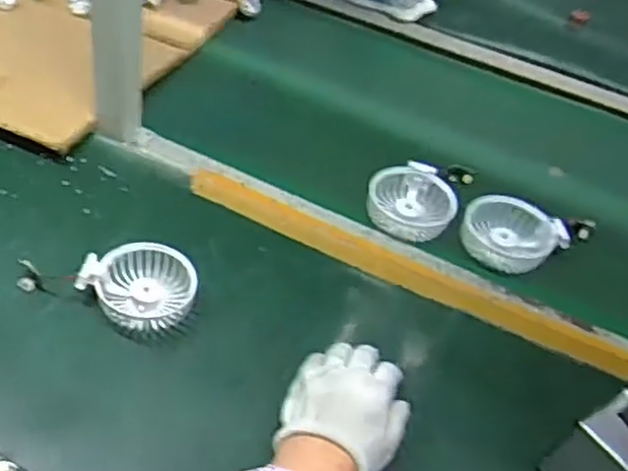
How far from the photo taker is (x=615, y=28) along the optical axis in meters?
1.176

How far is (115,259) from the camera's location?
61.4 centimetres

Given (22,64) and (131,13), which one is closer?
(131,13)

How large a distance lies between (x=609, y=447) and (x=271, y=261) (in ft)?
1.092

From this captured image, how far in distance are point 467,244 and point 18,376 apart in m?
0.456

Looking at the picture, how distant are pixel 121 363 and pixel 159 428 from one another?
7.2 centimetres

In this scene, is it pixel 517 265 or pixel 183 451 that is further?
pixel 517 265

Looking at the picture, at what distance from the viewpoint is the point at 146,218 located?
692mm

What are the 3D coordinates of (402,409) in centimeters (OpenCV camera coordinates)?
(6.9, 14.3, 55.9)

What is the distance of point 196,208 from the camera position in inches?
28.04

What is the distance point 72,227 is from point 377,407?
1.148 ft

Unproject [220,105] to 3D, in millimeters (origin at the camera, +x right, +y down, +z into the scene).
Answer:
(-129, -168, 941)

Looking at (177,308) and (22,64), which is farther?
(22,64)

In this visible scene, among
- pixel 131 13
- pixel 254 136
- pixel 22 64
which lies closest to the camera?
pixel 131 13

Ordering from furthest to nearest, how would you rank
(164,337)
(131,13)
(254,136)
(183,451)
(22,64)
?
(254,136)
(22,64)
(131,13)
(164,337)
(183,451)

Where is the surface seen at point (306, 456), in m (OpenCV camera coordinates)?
(-0.006, 0.170, 0.510)

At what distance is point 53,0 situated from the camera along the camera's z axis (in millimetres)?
895

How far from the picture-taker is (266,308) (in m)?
0.640

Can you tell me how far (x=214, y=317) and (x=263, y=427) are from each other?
0.400ft

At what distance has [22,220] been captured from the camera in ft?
2.163

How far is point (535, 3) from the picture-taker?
116.7 centimetres

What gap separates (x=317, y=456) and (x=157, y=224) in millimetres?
298

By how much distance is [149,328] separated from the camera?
59.9 cm
